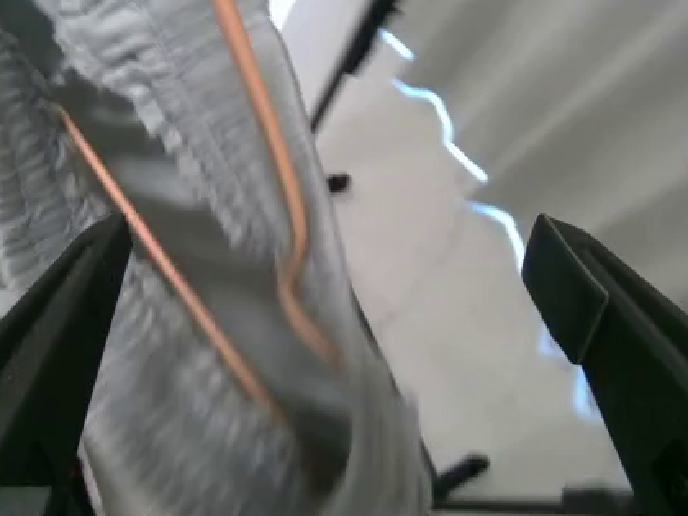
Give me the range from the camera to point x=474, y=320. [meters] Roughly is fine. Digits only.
1.3

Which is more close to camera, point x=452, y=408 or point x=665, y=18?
point x=665, y=18

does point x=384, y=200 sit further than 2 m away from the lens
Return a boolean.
false

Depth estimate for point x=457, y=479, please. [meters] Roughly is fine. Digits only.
1.1

